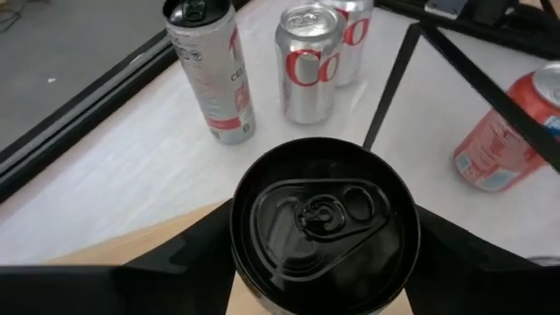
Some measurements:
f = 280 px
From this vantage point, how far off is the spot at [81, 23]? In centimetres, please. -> roughly 201.6 cm
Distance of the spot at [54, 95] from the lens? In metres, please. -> roughly 1.651 m
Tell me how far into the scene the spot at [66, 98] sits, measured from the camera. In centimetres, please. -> roughly 163.3 cm
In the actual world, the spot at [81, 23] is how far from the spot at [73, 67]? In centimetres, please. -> roughly 48.5 cm
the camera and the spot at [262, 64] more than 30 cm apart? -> yep
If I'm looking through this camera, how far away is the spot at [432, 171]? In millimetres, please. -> roughly 311 mm
